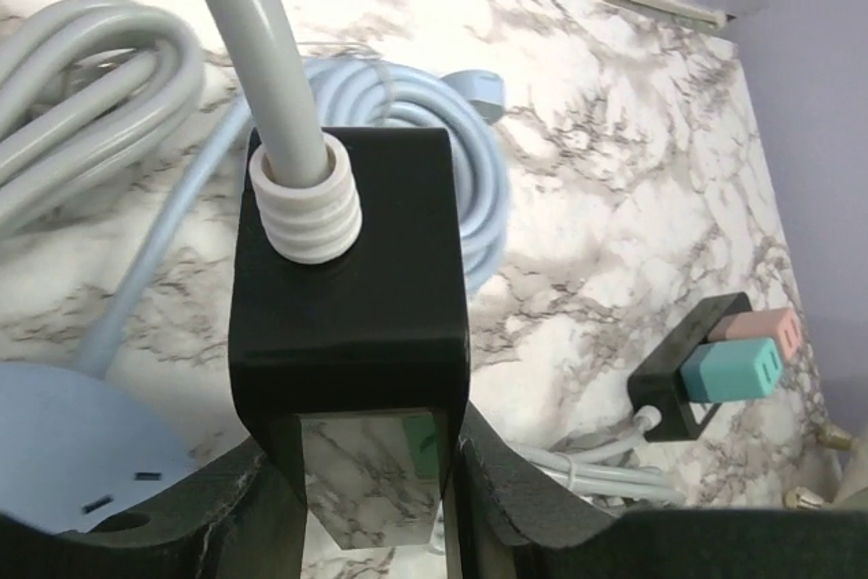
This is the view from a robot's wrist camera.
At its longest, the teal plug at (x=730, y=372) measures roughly 58 mm.
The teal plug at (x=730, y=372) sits 347 mm from the camera.
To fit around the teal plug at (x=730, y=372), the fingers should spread 37 mm.
